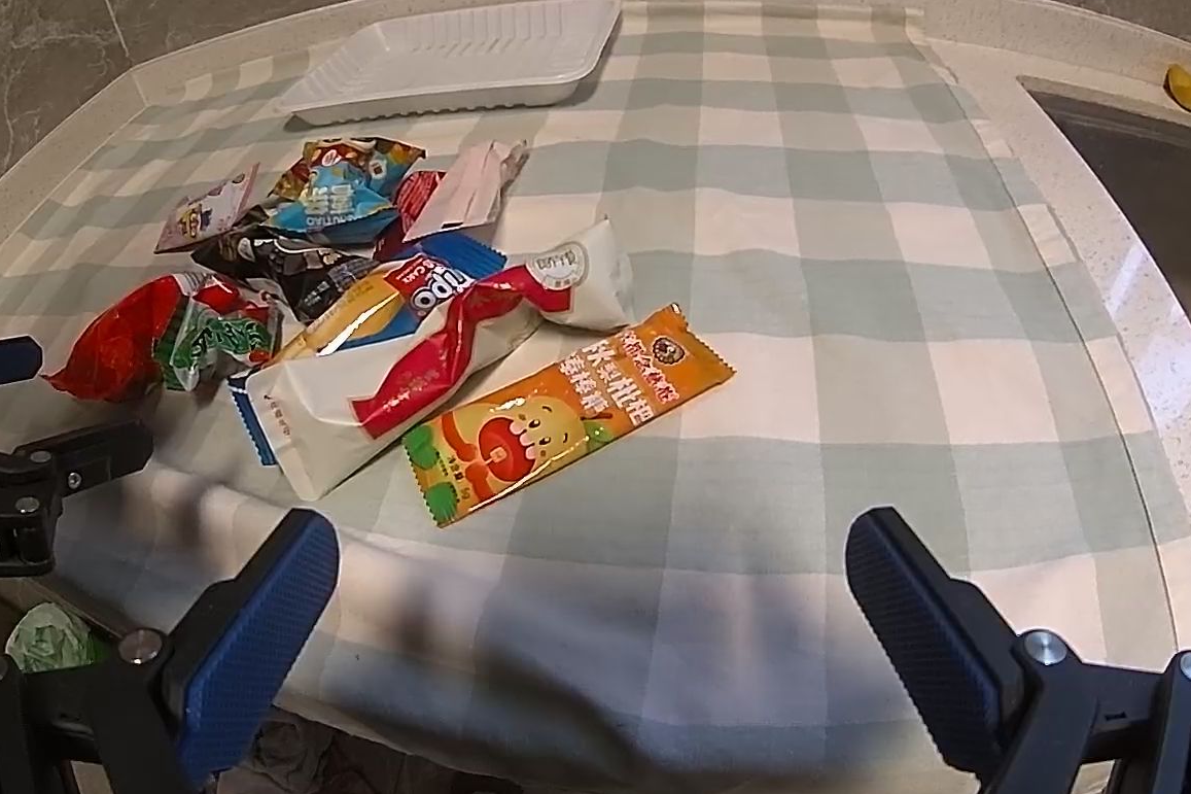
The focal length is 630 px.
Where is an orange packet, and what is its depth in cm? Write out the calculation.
Position in the image: (504, 440)
Edge pixels: (418, 482), (700, 341)
Span in pixels = √((700 − 418)² + (482 − 341)²) = 315 px
Real span ≈ 12.8 cm
Distance = focal length × real span / span in pixels = 630 × 12.8 / 315 = 25.6 cm
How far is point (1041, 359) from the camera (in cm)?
23.6
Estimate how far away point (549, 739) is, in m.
0.162
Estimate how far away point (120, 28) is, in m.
0.618
